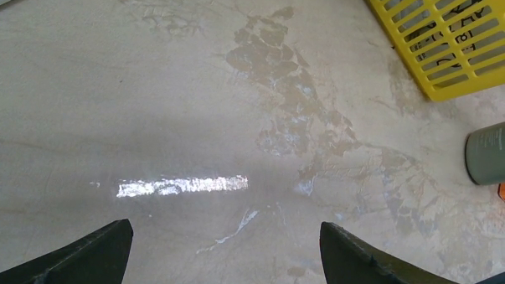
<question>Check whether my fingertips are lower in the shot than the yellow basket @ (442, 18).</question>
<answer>Yes</answer>
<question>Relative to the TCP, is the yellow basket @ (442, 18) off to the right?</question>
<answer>Yes</answer>
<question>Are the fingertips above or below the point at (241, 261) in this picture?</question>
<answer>Above</answer>
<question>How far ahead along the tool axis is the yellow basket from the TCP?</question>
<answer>29.1cm</answer>
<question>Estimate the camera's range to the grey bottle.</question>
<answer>42.4cm</answer>
